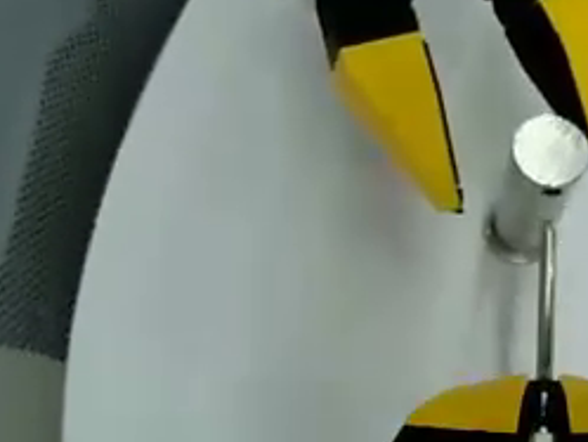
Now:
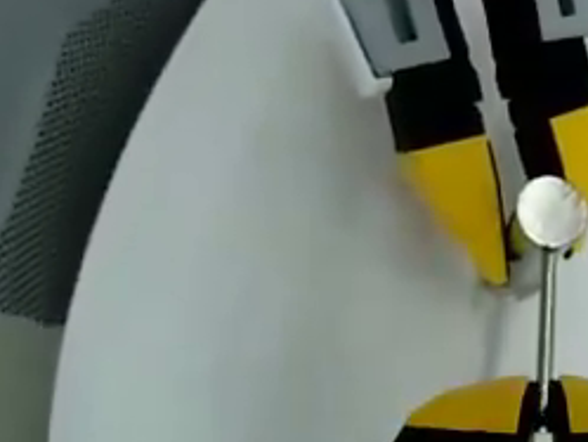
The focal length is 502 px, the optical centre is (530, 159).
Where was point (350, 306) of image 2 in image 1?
[354, 292]
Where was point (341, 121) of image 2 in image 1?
[329, 107]
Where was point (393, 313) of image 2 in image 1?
[399, 295]
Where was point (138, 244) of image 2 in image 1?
[135, 256]
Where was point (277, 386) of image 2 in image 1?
[286, 384]
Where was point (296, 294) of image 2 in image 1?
[297, 286]
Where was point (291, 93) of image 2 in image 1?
[277, 85]
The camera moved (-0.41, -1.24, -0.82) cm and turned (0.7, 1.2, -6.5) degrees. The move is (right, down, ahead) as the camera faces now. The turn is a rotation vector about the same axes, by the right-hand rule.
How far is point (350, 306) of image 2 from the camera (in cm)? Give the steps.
Match in image 1: (354, 292)
Lens distortion: too large to triangulate
Estimated depth ≈ 16.7 cm
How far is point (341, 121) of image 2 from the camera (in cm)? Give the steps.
Match in image 1: (329, 107)
Lens distortion: too large to triangulate
Estimated depth ≈ 19.8 cm
